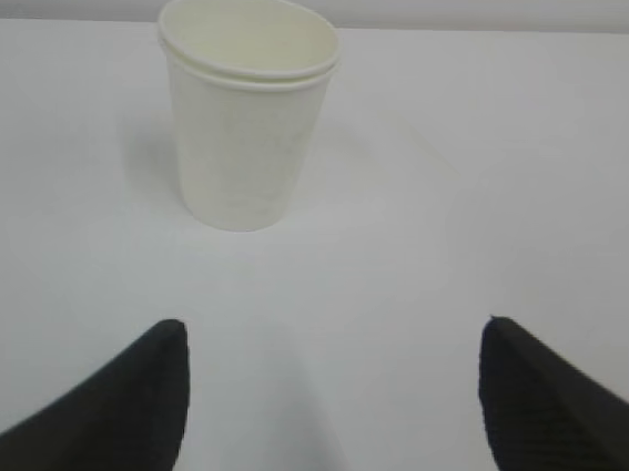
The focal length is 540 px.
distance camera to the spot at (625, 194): 13.4 inches
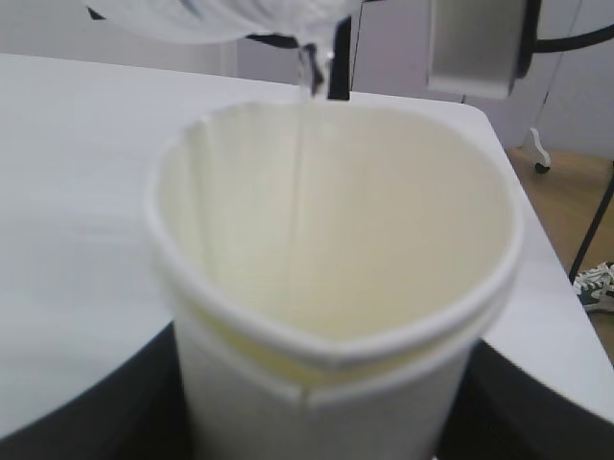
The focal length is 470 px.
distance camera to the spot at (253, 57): 63.3 inches
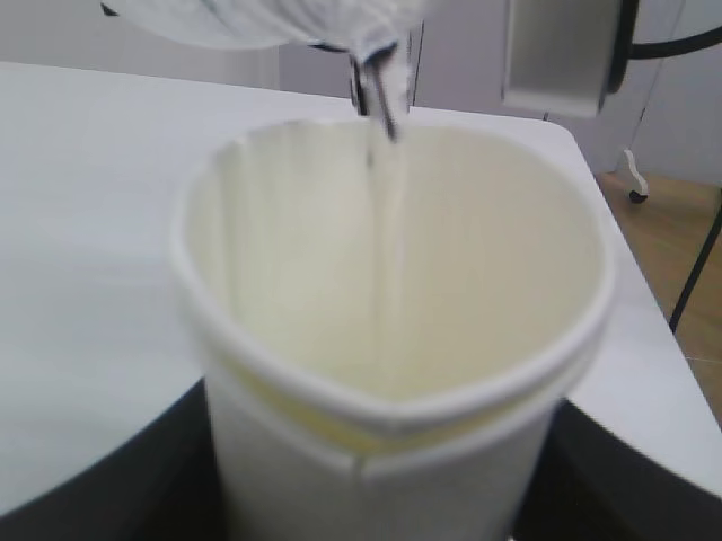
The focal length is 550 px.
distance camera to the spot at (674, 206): 73.9 inches
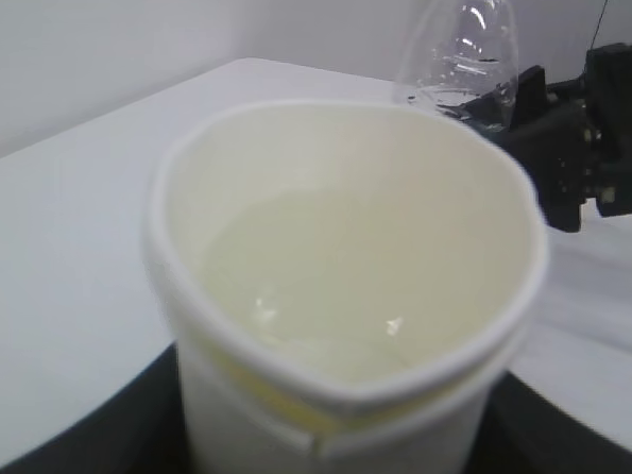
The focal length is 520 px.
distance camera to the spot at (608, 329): 10.9 inches
